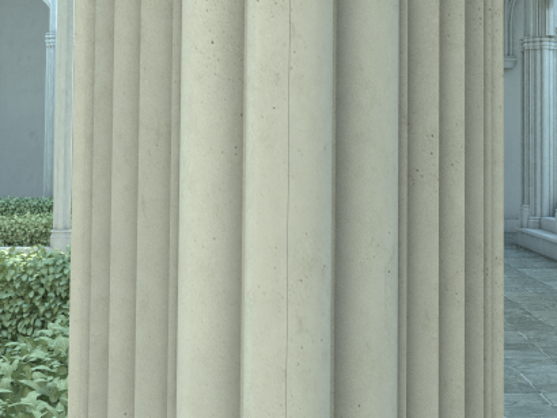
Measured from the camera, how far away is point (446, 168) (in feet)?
6.25

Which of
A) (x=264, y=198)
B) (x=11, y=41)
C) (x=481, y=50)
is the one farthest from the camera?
(x=11, y=41)

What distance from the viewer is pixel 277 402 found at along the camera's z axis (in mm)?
1703

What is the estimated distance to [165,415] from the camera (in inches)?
74.8

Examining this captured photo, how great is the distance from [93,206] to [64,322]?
13.3ft

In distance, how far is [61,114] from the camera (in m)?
15.0

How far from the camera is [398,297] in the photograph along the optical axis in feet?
6.08

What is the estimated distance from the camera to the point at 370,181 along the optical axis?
1.78m

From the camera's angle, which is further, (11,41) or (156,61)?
(11,41)

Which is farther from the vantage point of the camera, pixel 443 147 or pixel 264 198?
pixel 443 147

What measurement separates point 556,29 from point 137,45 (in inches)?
791

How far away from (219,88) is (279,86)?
13 cm

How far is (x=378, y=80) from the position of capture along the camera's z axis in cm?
178

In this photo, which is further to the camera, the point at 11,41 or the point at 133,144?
the point at 11,41

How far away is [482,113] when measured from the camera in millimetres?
1942

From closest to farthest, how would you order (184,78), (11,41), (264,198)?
(264,198), (184,78), (11,41)

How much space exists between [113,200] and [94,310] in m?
0.18

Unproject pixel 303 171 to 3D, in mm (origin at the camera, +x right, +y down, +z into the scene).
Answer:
(35, -52, 1691)

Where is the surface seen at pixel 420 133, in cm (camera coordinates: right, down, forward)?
(22, -12, 187)

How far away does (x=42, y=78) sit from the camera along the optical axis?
90.9 ft

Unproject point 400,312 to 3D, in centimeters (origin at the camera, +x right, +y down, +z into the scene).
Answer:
(19, 16, 185)

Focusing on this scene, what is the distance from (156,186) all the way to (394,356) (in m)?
0.45

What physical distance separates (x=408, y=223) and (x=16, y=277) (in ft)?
25.8
